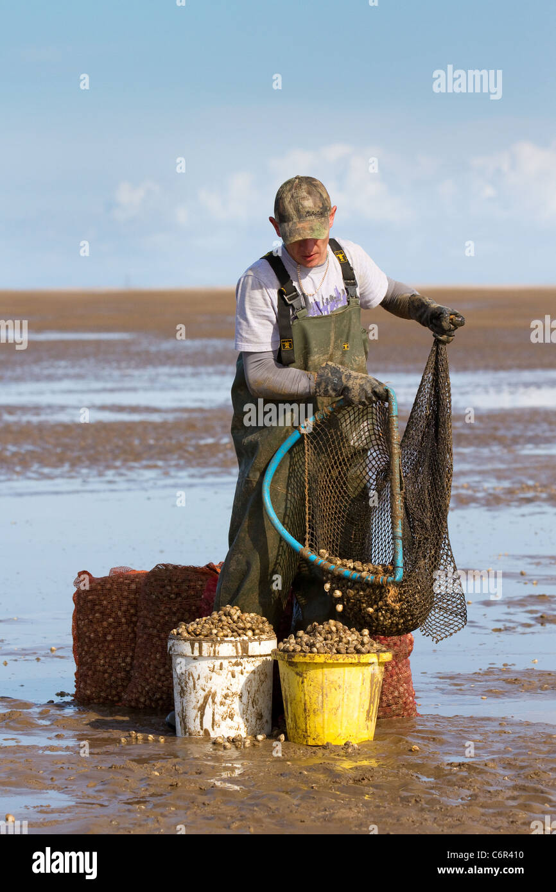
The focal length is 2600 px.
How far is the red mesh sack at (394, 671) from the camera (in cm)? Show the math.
Endpoints: (393, 636), (397, 717)
True span ≈ 36.6 cm
Span in the image = √((397 − 393)² + (717 − 636)²) = 81 px
Depth = focal length × true span ÷ span in the image = 2600 × 36.6 ÷ 81 = 1174.8 cm
